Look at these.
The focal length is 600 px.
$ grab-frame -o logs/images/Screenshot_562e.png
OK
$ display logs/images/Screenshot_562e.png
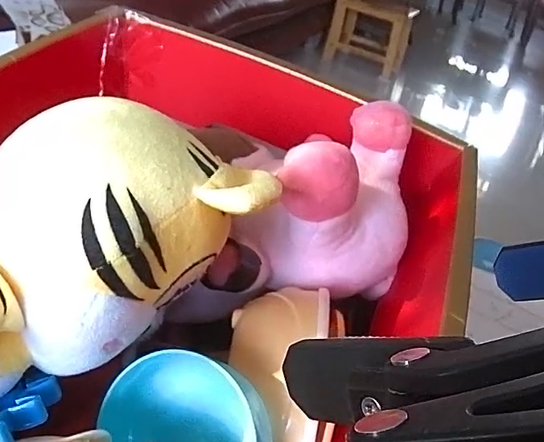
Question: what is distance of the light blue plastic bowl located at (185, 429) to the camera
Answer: 22.0 cm.

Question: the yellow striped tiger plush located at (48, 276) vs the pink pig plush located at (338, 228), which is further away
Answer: The pink pig plush.

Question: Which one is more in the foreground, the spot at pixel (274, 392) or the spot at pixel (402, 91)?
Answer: The spot at pixel (274, 392).

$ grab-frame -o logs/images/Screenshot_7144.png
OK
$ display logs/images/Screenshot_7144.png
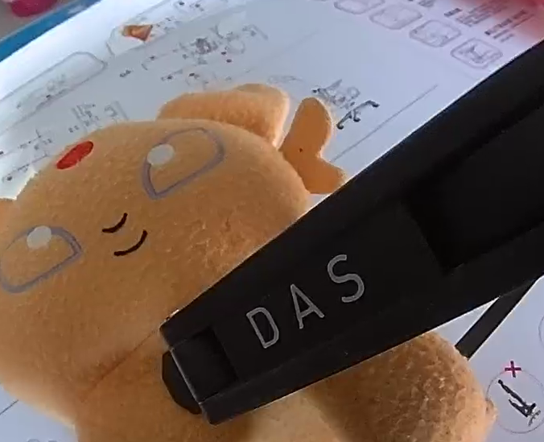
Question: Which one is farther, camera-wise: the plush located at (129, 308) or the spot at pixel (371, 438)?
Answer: The plush located at (129, 308).

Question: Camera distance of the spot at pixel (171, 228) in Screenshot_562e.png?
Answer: 19.5 cm.

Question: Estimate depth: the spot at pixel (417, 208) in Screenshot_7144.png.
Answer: 7.9 cm.

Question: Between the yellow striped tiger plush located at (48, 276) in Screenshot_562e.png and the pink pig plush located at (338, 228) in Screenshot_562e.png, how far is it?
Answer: 14.2 cm.

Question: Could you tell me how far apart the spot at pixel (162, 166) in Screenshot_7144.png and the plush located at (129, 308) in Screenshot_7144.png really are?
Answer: 3.9 cm.

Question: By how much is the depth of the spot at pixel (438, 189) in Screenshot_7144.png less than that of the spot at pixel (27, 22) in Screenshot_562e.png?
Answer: 104.0 cm.

